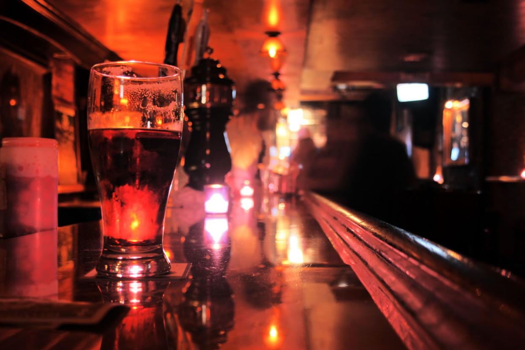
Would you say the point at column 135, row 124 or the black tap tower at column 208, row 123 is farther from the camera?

black tap tower at column 208, row 123

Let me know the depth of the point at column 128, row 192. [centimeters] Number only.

102.7

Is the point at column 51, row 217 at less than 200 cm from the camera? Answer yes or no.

Yes

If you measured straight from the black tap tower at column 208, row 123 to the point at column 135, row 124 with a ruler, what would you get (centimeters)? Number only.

78.9

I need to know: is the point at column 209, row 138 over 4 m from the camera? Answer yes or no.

No

